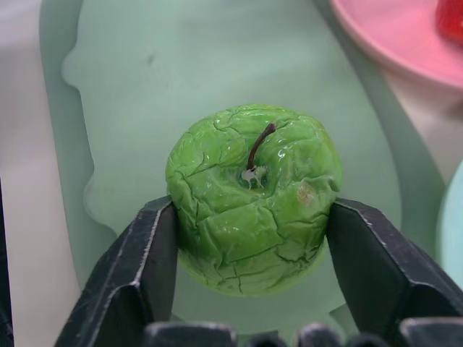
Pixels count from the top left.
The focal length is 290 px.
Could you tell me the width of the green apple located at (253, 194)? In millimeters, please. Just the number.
52
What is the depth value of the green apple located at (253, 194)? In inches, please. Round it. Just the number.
3
